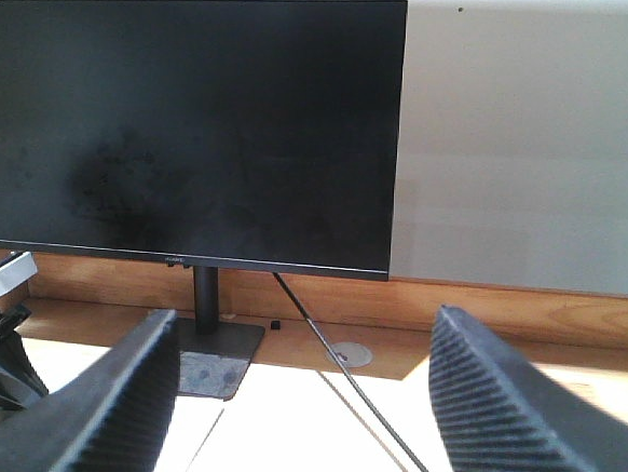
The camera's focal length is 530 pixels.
Question: Depth reading at the monitor at x=188, y=133, in centimeters? Tell me briefly.
Answer: It's 64.7 cm away.

Question: Looking at this photo, what's the depth of the spot at pixel x=24, y=274, in centimeters? Tell me briefly.
Answer: About 53.6 cm.

Question: depth of the spot at pixel x=606, y=62
[centimeters] Tell me briefly.
Answer: I'd estimate 123.1 cm.

Question: The spot at pixel x=298, y=99 to the monitor at x=188, y=133, how far, in centimeters? Tell me briefly.
Answer: It's about 14.2 cm.

Question: Is the distance from the camera to the spot at pixel x=311, y=399 smaller than the distance from the camera to the spot at pixel x=398, y=5? True or false?
Answer: false

Question: For the log: distance between the spot at pixel x=40, y=280 and the spot at pixel x=311, y=399, in centimeters? Tell me briefly.
Answer: Somewhere around 54.6 cm.

Question: quick q: the spot at pixel x=298, y=99 under 37 cm from the cam? True or false?
Answer: false

Question: which is deeper the spot at pixel x=62, y=142 or the spot at pixel x=40, y=280
Tell me briefly.
Answer: I'd go with the spot at pixel x=40, y=280.

